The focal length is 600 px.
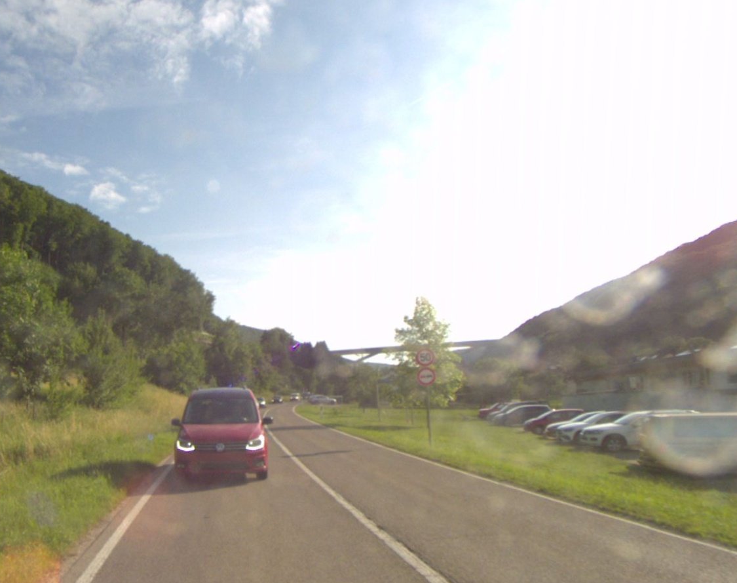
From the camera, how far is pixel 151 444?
1720cm

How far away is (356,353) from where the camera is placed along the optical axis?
67776mm

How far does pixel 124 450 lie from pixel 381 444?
8.29 metres

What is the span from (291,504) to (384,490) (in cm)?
222

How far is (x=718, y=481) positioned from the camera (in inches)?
801

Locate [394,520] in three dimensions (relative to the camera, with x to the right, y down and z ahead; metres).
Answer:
(0.32, 2.96, 7.79)

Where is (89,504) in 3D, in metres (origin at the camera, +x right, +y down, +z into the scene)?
(-3.90, 2.94, 7.45)

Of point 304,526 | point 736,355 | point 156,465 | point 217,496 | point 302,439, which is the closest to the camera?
point 304,526

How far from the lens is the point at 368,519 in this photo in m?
7.85

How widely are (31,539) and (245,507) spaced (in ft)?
11.5

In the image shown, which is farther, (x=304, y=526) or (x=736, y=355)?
(x=736, y=355)

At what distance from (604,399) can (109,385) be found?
190 ft

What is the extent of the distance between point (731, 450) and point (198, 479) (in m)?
16.3

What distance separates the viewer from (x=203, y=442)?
10135 millimetres

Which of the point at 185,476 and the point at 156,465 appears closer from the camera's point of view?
the point at 185,476

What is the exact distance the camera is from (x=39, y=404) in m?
24.4

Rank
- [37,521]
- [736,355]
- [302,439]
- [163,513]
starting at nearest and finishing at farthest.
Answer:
1. [37,521]
2. [163,513]
3. [302,439]
4. [736,355]

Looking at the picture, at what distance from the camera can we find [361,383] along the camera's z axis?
2628 inches

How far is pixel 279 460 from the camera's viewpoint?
14774 mm

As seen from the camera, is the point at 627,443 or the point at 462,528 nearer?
the point at 462,528

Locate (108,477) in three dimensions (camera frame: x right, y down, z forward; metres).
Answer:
(-4.81, 3.38, 10.01)

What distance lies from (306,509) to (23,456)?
829 cm

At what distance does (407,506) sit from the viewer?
8.90 m
